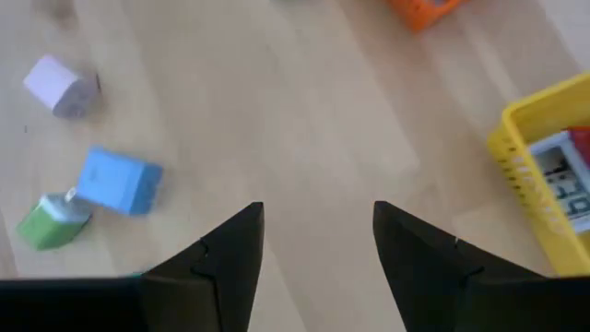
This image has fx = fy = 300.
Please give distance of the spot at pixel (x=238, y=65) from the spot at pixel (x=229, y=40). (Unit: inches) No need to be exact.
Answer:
approx 1 inch
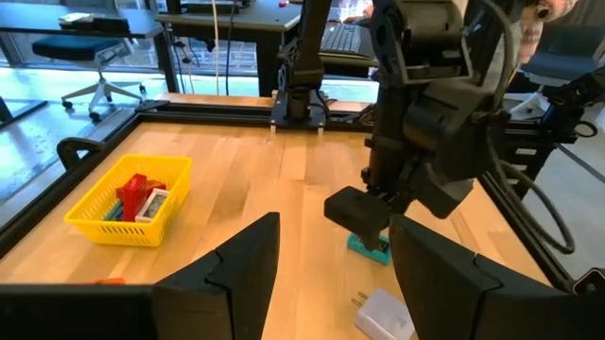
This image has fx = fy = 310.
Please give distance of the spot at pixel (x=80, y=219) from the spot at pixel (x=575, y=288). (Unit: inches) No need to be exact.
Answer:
approx 25 inches
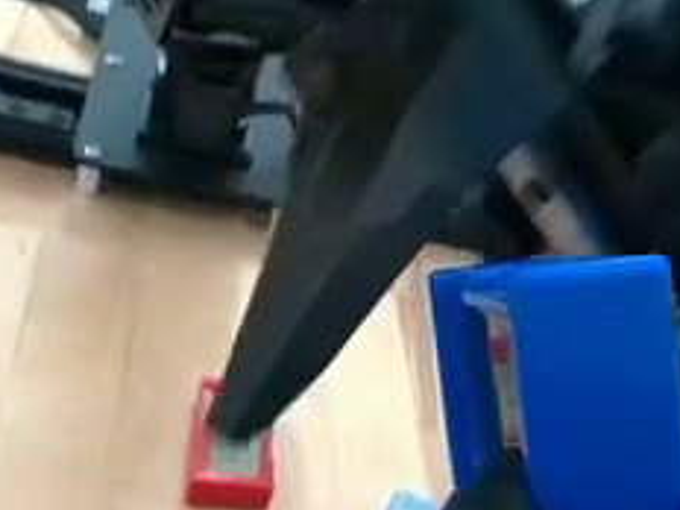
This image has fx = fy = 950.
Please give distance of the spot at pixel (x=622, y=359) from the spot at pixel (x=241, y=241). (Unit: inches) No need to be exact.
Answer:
approx 19 inches
